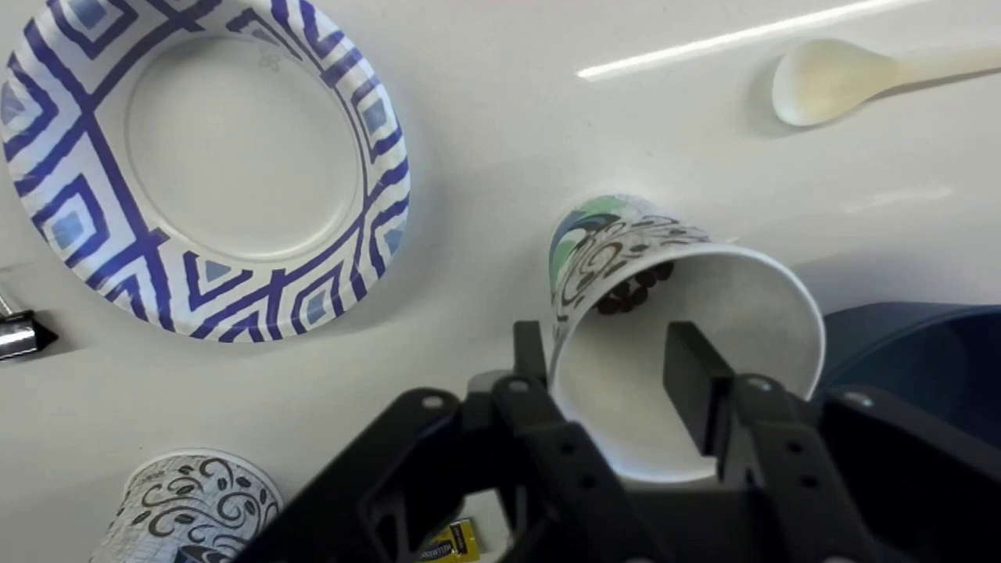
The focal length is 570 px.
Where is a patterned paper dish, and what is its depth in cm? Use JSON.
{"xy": [231, 292], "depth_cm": 25.9}
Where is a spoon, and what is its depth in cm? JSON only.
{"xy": [832, 73], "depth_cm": 24.9}
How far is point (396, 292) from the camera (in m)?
0.286
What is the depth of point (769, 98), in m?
0.257
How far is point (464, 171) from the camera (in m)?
0.263
